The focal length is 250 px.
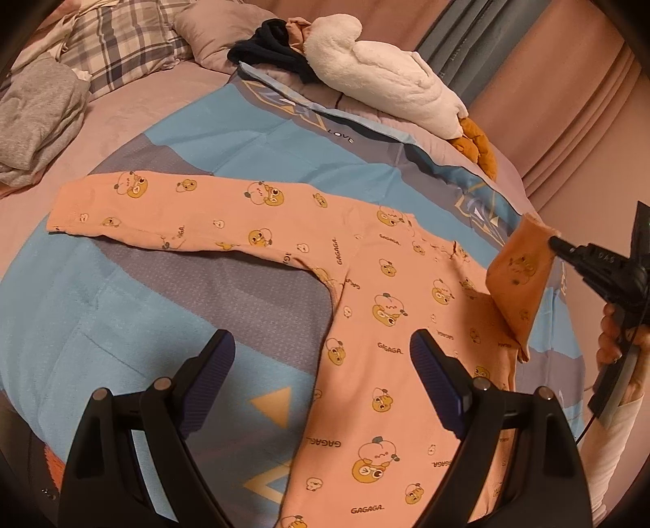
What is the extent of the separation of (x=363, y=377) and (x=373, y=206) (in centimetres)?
25.2

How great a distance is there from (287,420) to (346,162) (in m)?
0.405

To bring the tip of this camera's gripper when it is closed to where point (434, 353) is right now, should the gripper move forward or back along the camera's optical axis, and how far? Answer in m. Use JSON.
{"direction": "back", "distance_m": 0.041}

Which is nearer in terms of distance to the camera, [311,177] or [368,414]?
[368,414]

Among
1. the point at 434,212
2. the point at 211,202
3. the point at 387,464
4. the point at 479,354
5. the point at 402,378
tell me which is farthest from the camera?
the point at 434,212

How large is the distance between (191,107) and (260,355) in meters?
0.405

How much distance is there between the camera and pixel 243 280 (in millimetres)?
222

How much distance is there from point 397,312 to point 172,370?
0.779 feet

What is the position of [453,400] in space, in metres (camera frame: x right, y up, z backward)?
(0.043, -0.045, -0.067)

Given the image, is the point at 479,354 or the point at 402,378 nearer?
the point at 402,378

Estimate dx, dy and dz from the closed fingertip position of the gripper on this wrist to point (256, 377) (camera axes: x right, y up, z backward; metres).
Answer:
(-0.055, -0.054, -0.048)

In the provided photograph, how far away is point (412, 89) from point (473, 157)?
0.365 metres

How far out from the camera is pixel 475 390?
2.58 inches

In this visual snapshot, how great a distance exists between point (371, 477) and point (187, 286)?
234 mm

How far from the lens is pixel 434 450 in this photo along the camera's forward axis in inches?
7.44

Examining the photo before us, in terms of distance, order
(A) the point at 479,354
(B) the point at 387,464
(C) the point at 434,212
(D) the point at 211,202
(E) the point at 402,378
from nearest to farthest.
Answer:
(B) the point at 387,464 → (E) the point at 402,378 → (D) the point at 211,202 → (A) the point at 479,354 → (C) the point at 434,212

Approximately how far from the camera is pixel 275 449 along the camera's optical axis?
151mm

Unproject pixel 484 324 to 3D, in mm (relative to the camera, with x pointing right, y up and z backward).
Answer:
(253, -94, -335)

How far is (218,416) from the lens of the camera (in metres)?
0.149

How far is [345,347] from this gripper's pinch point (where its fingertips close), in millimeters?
101

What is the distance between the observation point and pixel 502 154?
1042mm

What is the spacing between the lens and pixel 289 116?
45.3 centimetres

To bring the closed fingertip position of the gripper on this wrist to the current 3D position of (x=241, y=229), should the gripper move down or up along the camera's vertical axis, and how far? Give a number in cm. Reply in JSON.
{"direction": "up", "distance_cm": 7.3}

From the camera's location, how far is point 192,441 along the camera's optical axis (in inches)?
5.05

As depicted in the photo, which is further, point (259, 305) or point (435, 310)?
point (435, 310)

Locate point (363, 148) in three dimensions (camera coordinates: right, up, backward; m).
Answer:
(0.081, 0.254, -0.493)

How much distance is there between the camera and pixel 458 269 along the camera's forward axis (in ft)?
1.251
